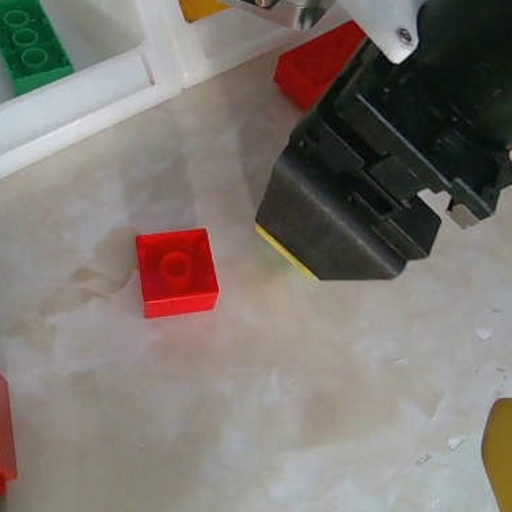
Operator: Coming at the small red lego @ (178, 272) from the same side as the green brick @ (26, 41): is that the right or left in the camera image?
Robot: left
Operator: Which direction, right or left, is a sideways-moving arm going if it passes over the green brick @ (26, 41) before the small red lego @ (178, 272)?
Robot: right
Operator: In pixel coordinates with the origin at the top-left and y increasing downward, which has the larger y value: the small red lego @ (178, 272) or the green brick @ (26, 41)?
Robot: the small red lego
